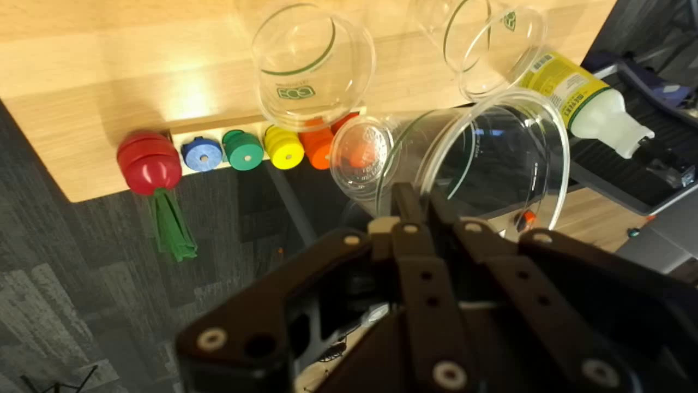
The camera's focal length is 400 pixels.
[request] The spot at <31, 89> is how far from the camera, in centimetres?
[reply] ~30.8 cm
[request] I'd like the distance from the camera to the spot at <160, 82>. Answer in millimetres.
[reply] ~349 mm
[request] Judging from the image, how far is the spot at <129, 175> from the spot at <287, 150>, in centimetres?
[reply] ~14.7 cm
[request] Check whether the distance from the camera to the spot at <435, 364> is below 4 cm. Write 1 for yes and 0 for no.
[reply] 0
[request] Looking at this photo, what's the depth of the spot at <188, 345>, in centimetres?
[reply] ~7.9 cm
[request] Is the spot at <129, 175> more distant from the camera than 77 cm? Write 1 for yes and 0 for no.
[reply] 0
